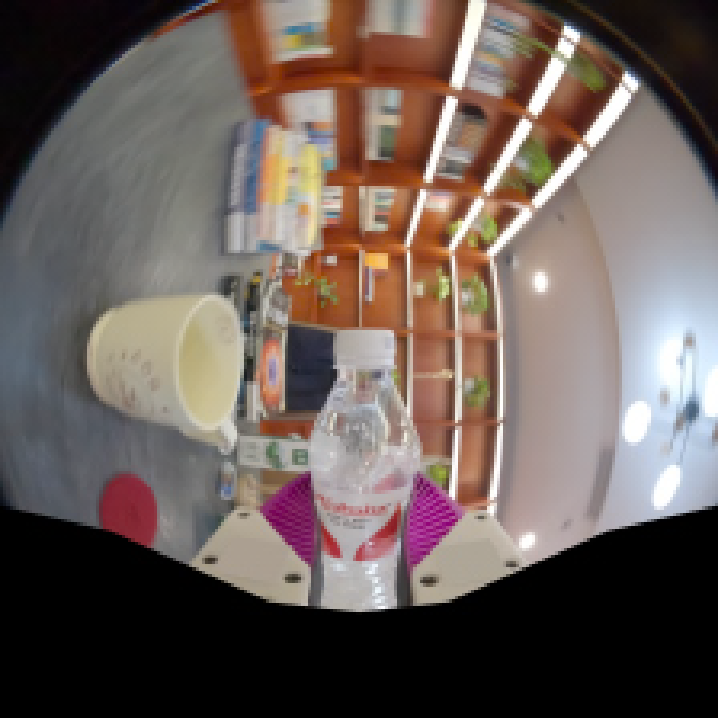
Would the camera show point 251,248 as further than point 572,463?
No

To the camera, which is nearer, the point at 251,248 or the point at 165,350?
the point at 165,350

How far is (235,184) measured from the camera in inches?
12.35

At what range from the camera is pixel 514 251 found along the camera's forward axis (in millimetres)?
2213

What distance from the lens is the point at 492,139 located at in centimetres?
118.8

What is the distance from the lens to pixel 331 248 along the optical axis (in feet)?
7.917

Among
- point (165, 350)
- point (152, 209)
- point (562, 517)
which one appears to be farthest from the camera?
point (562, 517)

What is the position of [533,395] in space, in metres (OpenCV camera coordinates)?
(1.442, 0.314, 1.994)

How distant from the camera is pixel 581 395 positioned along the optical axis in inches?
55.67

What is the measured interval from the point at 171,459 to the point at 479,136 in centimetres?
184.3

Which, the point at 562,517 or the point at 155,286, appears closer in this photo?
the point at 155,286

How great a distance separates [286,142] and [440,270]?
7.759 feet

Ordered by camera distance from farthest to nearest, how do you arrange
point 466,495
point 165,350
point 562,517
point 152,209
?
1. point 466,495
2. point 562,517
3. point 152,209
4. point 165,350

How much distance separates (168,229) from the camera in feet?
0.701

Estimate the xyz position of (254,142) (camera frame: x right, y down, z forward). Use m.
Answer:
(-0.162, -0.331, 0.309)

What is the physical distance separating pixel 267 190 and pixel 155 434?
0.364 meters

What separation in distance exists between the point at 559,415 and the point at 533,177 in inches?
64.64

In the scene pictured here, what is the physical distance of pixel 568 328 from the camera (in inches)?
62.05

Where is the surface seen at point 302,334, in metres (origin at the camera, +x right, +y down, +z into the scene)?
(-0.212, -0.086, 1.026)

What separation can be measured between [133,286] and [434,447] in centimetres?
245.6

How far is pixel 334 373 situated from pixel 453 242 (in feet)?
5.974

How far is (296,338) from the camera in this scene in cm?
101.3

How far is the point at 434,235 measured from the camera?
2438 millimetres
